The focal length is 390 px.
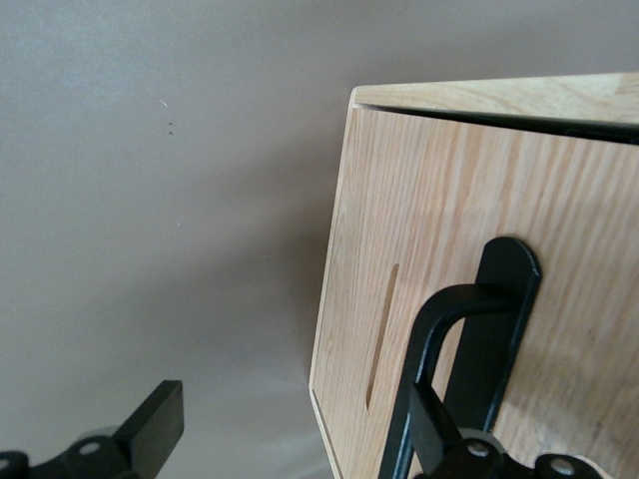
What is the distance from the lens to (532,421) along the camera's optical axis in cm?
13.3

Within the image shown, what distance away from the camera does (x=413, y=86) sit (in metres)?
0.235

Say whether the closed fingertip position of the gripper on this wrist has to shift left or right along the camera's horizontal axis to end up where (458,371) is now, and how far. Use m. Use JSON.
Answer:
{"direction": "right", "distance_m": 0.071}

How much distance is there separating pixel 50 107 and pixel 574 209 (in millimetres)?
343

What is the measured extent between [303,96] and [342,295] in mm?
178

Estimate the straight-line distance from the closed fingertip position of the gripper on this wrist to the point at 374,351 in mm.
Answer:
120

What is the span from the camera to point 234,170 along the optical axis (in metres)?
0.342

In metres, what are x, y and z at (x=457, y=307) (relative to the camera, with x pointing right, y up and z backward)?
(0.048, -0.022, -0.138)

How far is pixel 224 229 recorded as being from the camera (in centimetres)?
35.8

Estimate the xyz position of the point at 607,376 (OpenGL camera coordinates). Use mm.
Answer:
(81, -37, -109)

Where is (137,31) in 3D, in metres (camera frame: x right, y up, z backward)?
(-0.138, 0.160, -0.287)

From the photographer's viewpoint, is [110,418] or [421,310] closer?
[421,310]

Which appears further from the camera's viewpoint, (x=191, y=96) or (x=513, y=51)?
(x=513, y=51)

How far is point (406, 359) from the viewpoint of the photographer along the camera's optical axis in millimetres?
148

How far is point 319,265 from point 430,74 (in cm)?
21.2

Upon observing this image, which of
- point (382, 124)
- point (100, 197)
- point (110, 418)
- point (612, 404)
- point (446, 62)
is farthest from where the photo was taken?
point (110, 418)

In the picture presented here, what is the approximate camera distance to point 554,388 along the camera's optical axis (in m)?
0.125

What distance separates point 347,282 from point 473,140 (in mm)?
186

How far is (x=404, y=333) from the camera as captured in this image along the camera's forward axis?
0.742ft

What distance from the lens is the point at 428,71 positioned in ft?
1.170

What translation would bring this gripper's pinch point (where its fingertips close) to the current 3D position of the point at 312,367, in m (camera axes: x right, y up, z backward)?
(0.000, -0.087, -0.274)

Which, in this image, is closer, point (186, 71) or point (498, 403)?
point (498, 403)

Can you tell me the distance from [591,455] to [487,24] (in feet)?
1.206

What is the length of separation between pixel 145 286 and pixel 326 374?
19.2 cm

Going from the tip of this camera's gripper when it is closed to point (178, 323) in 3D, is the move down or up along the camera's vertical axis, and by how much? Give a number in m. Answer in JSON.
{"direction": "down", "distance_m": 0.025}

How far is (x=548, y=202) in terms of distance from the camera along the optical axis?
129 millimetres

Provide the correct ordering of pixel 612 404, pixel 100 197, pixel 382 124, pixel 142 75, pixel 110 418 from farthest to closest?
pixel 110 418 > pixel 100 197 > pixel 142 75 > pixel 382 124 > pixel 612 404
